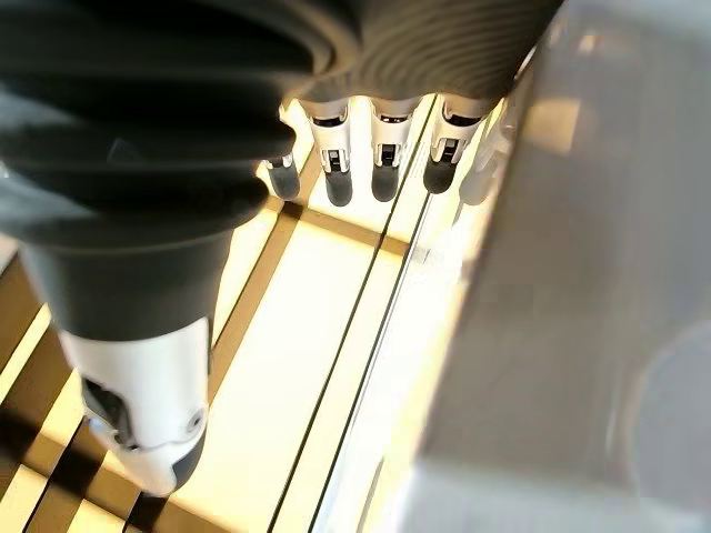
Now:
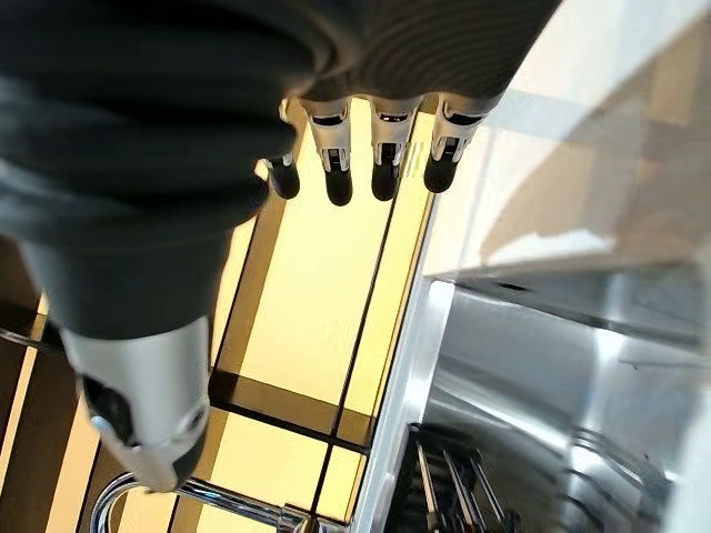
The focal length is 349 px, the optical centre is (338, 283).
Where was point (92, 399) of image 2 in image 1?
on the gripper
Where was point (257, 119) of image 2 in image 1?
on the gripper
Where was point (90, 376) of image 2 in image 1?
on the gripper
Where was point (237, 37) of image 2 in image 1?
on the gripper
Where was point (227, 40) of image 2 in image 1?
on the gripper
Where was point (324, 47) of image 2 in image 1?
on the gripper
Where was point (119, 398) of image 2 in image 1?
on the gripper
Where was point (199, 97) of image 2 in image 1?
on the gripper
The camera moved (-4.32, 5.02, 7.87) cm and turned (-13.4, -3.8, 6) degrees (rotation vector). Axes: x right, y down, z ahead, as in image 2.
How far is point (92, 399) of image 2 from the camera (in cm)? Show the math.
Same point in image 1: it moves with the camera, so can't triangulate
Estimated depth ~ 7.0 cm
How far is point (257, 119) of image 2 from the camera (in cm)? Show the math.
Same point in image 1: it moves with the camera, so can't triangulate
Estimated depth ~ 5.5 cm
